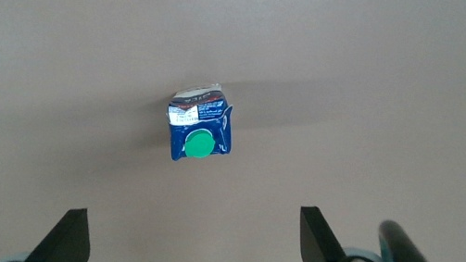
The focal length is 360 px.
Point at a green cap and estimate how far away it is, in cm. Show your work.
Pixel: (198, 144)
Edges: (184, 143), (215, 143)
Size in pixels = 215 - 184 = 31 px
True size ≈ 3.5 cm
Depth = focal length · true size / size in pixels = 360 · 3.5 / 31 = 40.6 cm
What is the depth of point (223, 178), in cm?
62.7
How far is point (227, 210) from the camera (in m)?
0.637
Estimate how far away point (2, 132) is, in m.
0.612
